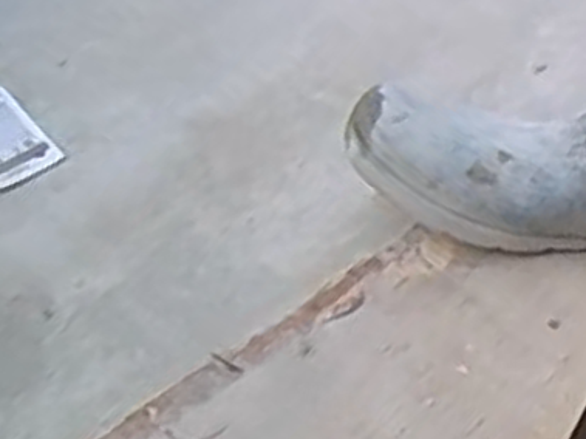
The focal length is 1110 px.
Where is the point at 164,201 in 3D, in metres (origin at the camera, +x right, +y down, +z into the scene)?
(-0.075, -0.011, 0.668)

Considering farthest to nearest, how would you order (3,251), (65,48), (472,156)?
(65,48) → (3,251) → (472,156)

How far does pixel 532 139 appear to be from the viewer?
57.1 cm

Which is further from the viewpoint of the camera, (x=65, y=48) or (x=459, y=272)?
(x=65, y=48)

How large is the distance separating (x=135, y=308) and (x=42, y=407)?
7.2 cm

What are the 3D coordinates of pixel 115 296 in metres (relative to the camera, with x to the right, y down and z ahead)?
(-0.095, 0.041, 0.621)

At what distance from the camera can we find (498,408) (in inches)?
20.93

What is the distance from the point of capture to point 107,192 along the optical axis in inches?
26.60

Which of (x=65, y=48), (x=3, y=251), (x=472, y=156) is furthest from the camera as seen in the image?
(x=65, y=48)

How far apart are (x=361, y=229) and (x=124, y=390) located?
0.523 ft

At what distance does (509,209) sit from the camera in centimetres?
55.3

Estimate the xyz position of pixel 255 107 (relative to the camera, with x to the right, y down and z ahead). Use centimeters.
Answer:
(-2.3, -7.3, 72.1)

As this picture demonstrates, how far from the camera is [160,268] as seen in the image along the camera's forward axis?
632 millimetres

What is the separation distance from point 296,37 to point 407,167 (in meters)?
0.229

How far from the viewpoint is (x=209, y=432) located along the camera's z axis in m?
0.536

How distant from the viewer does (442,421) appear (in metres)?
0.531

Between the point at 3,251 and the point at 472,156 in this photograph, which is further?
the point at 3,251

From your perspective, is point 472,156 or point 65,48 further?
point 65,48

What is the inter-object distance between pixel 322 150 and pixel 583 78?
0.597 feet

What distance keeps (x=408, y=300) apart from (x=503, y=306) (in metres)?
0.049

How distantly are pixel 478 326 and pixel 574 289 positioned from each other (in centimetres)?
5.6

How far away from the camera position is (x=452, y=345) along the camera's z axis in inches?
21.97

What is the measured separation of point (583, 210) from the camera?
1.801ft
